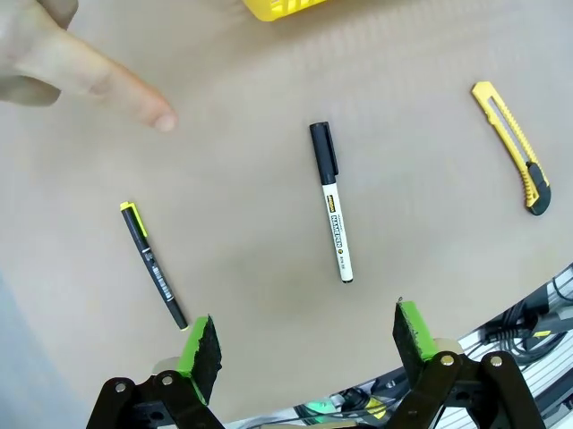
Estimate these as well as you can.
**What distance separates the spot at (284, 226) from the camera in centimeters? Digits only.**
27.6

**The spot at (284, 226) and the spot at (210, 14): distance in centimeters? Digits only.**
20.2

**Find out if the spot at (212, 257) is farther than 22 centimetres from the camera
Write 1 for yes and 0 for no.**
1

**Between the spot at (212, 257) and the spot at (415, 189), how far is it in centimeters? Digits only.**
18.9

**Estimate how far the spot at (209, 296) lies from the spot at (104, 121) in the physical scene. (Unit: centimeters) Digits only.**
19.5

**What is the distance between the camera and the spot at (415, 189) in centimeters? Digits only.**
26.5

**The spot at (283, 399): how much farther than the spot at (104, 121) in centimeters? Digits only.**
4.5

